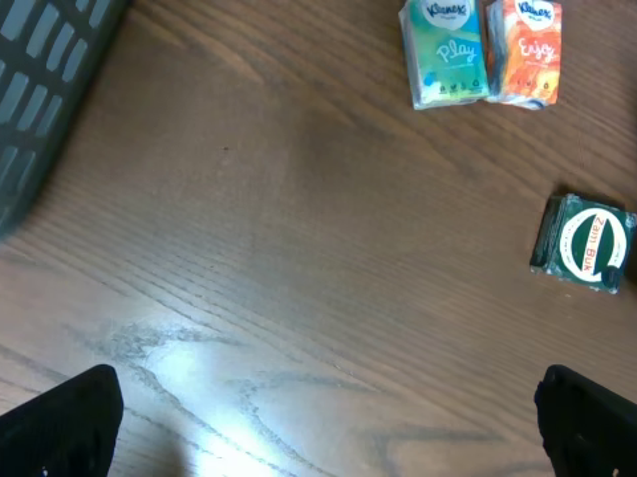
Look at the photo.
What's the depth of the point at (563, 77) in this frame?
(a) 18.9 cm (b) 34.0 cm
(b) 34.0 cm
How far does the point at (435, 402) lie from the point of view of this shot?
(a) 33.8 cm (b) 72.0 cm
(a) 33.8 cm
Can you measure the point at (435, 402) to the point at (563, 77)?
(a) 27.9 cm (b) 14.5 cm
(a) 27.9 cm
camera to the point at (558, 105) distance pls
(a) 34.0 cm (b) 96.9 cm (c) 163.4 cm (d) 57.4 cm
(a) 34.0 cm
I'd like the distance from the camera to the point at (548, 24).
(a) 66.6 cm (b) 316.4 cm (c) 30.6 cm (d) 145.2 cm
(c) 30.6 cm
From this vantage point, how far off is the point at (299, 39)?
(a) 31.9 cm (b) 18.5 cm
(a) 31.9 cm
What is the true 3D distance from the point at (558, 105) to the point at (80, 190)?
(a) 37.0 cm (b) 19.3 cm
(a) 37.0 cm
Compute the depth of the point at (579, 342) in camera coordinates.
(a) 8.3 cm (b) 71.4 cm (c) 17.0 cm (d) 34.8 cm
(d) 34.8 cm
